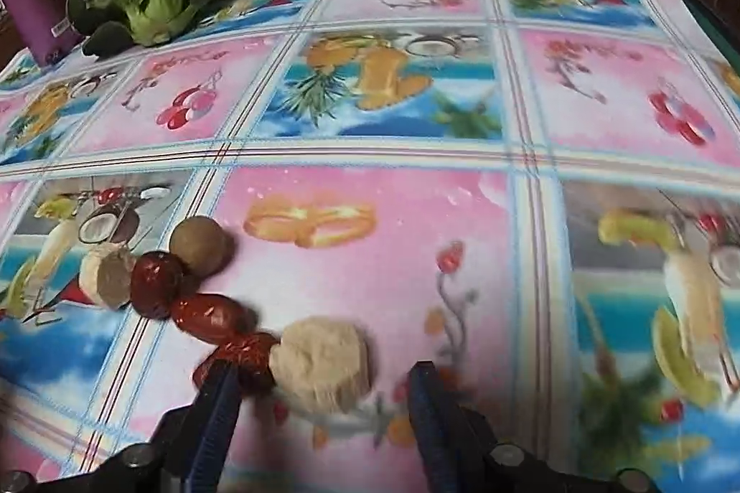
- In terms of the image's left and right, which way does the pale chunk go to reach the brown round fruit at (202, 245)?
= left
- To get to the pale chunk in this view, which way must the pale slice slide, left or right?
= right
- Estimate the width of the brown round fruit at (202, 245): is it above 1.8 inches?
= No
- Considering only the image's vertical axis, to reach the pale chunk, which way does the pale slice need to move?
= down
